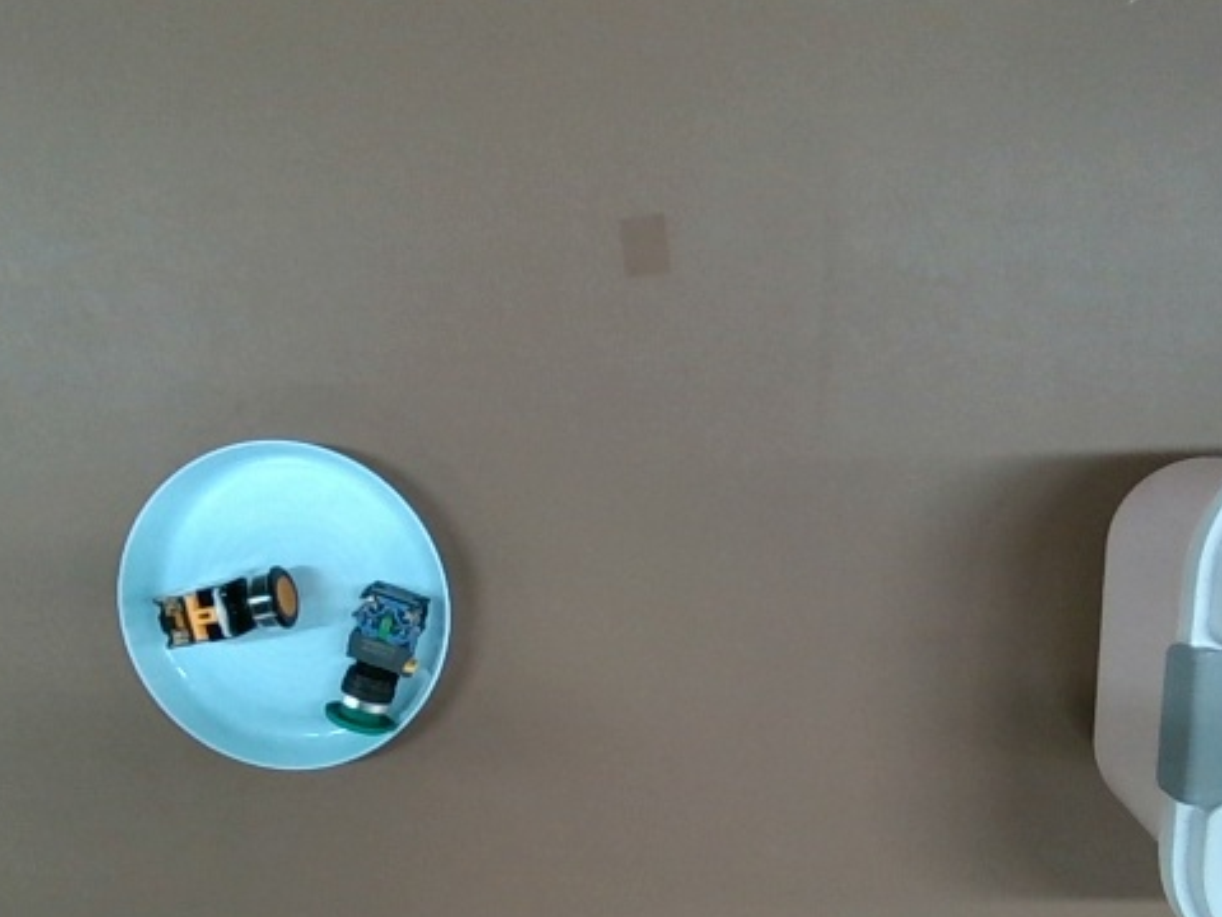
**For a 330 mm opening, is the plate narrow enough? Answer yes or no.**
yes

